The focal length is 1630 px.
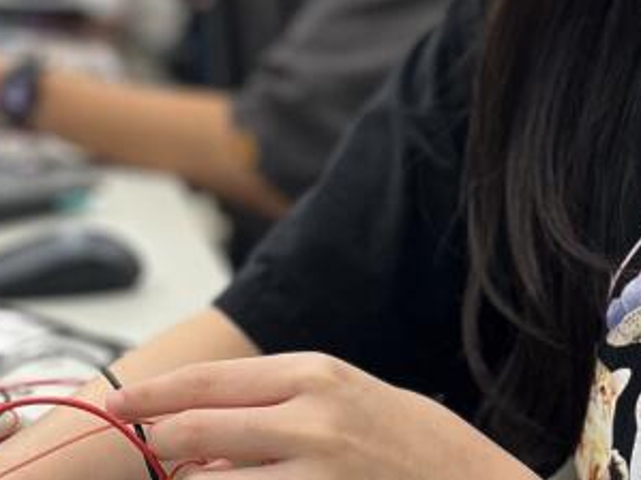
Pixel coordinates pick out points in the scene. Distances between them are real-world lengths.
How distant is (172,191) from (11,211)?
21cm

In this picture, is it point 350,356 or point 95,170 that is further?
point 95,170

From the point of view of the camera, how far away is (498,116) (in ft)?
2.99

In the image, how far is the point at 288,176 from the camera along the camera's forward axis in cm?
161

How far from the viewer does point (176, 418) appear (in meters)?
0.64

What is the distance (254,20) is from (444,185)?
1.13m

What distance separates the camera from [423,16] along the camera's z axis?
1.62 m

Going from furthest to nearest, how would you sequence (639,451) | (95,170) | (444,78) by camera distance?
(95,170)
(444,78)
(639,451)

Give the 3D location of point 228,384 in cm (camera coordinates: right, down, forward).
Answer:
(-4, 6, 65)

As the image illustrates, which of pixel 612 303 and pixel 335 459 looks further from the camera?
pixel 612 303

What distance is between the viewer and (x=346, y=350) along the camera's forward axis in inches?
36.7

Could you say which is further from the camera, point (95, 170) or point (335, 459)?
point (95, 170)

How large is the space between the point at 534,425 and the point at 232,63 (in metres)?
1.27

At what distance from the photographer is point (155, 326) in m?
1.18

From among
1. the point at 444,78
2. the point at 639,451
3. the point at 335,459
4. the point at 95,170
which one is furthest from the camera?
the point at 95,170

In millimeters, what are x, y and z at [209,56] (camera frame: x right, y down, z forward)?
(-148, -244, 2167)

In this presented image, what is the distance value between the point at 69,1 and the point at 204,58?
70 cm

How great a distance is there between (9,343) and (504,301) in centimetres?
36

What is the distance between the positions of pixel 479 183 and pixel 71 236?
1.43ft

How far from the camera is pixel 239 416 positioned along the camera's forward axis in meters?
0.64

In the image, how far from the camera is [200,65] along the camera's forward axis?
225 cm

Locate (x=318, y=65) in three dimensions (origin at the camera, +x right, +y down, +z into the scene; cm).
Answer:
(0, -17, 159)

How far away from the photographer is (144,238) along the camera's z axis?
1.44 meters
